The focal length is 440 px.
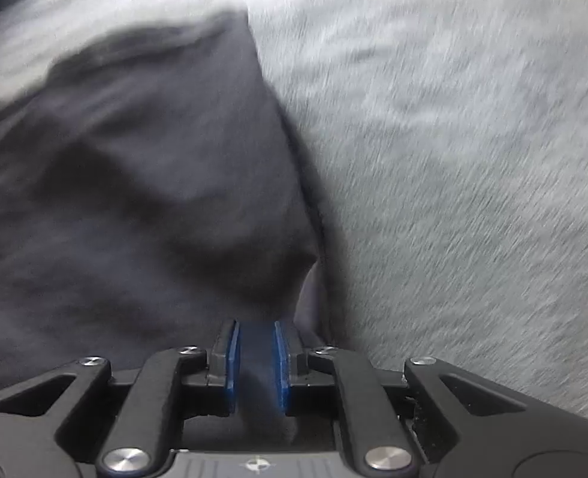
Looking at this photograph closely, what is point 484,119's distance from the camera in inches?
8.59

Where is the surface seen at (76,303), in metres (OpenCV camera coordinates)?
(-0.080, 0.024, 0.152)

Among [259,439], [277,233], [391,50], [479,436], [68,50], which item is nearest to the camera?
[479,436]

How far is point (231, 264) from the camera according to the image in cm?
15.4

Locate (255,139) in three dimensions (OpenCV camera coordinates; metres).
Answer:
(-0.015, -0.039, 0.176)

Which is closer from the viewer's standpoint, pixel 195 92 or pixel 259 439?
pixel 259 439

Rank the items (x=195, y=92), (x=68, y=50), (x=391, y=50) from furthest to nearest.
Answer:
1. (x=68, y=50)
2. (x=391, y=50)
3. (x=195, y=92)

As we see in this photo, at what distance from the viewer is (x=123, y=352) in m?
0.141

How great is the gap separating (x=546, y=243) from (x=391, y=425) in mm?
141

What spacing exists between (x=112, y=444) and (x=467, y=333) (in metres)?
0.134

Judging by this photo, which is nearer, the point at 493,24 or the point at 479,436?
the point at 479,436

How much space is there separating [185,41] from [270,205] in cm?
10.4

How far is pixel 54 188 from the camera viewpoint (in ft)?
0.583

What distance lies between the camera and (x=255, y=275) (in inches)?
6.02

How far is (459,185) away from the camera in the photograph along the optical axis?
19.6 centimetres

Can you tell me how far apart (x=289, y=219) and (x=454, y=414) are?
0.339 feet

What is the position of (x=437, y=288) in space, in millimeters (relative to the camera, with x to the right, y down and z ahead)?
(56, 19, 169)

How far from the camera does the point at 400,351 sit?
0.520 ft

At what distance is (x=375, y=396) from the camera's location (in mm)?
78

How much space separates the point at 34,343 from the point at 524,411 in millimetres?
157

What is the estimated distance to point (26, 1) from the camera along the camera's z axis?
0.524m

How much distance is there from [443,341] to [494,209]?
0.067 meters

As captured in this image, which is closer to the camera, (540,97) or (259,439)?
(259,439)
